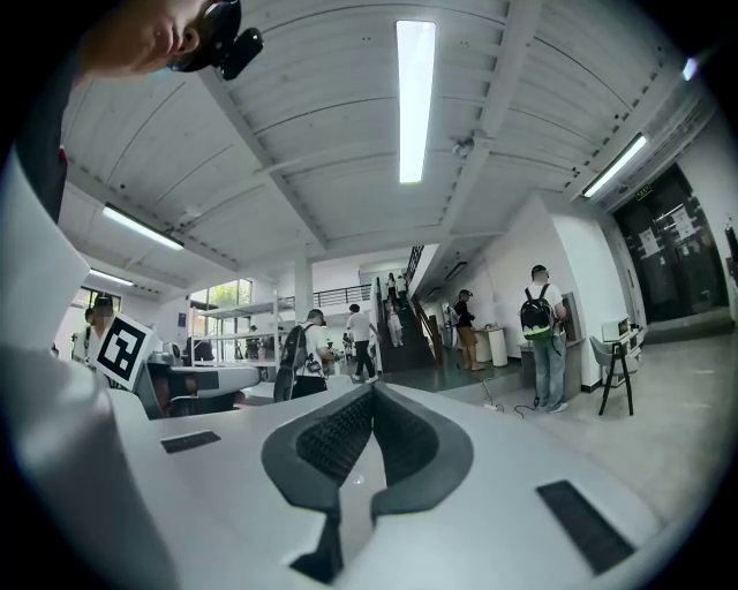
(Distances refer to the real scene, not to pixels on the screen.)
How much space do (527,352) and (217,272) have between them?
6.41m

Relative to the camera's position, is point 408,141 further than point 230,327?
No

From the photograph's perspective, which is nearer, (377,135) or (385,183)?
(377,135)

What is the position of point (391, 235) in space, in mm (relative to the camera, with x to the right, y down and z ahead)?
(321, -1085, 2972)

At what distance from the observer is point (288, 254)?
10.167 feet

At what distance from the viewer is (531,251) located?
230.8 cm

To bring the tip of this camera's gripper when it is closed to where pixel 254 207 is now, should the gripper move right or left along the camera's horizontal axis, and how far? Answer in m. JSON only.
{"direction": "left", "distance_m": 1.612}

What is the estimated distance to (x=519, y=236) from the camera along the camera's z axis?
2.52 meters

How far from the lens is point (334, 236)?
2.98m

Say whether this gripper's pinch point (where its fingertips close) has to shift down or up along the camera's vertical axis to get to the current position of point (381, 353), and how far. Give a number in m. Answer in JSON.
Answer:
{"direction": "down", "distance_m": 1.572}

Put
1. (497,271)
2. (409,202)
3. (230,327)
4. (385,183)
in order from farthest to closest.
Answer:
(230,327) → (497,271) → (409,202) → (385,183)

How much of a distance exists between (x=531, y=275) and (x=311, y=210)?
12.153 ft

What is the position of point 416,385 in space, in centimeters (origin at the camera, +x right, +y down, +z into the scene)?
(81.7, 166.4, 302.4)

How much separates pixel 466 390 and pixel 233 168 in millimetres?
4256

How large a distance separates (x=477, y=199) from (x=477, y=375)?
10.181 feet

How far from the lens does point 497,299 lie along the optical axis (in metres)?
3.54

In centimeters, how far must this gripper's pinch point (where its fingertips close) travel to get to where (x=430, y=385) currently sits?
336.4

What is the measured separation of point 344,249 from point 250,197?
1.66 meters

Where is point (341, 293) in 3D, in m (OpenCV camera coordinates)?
(-1.359, -0.161, 7.467)

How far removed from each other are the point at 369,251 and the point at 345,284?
4.36 meters

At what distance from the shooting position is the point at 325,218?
247.3 cm

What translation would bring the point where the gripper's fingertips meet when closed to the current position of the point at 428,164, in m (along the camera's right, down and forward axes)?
(0.653, -1.615, 1.602)

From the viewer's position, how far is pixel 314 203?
2.12 metres

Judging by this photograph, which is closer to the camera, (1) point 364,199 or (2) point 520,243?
(1) point 364,199

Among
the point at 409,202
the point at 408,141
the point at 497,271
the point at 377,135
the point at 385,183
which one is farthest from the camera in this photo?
the point at 497,271

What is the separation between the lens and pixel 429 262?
4.08m

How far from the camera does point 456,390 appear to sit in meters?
2.41
